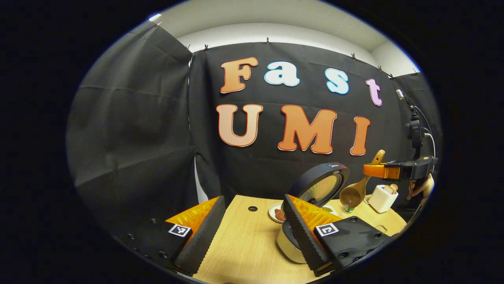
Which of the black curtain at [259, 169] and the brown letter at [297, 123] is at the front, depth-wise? The brown letter is closest.
